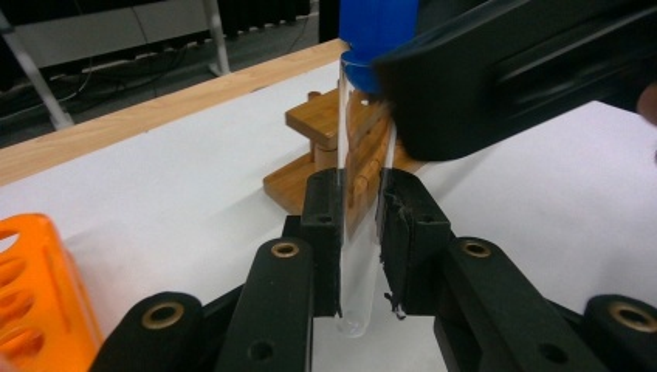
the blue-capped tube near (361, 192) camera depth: 8 centimeters
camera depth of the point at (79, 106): 154 centimeters
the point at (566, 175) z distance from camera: 29 centimeters
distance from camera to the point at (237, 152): 30 centimeters
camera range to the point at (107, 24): 136 centimeters
